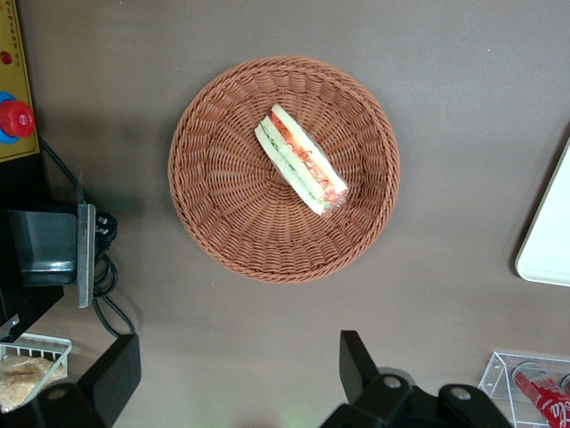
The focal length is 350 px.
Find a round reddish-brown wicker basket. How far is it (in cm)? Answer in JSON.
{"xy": [213, 214], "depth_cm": 49.4}
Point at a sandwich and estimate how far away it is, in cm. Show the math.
Pixel: (301, 160)
Opposite edges: (282, 176), (317, 147)
Apparent size = √((317 - 282)² + (176 - 147)²) = 45 px
Real size ≈ 5.1 cm
Distance = focal length · real size / apparent size = 350 · 5.1 / 45 = 39.7 cm
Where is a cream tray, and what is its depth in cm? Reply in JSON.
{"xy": [547, 241], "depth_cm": 53.1}
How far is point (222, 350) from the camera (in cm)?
60.3
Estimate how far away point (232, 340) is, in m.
0.596
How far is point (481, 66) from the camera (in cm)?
44.7
